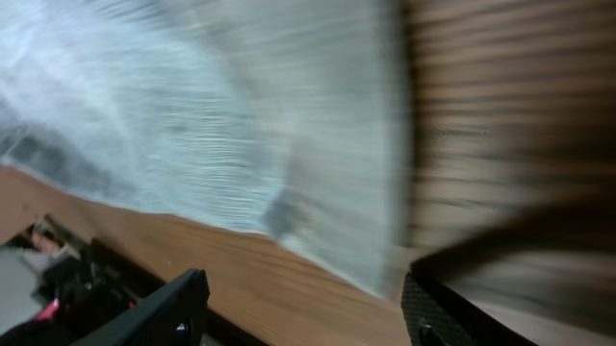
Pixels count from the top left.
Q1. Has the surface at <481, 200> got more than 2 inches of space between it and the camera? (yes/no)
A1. Yes.

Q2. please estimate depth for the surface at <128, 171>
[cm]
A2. 19.1 centimeters.

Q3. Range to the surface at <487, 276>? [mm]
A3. 78 millimeters.

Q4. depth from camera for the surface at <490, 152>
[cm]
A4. 6.0 centimeters.

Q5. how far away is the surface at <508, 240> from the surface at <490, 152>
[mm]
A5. 23 millimeters.

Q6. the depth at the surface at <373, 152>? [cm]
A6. 7.6 centimeters.

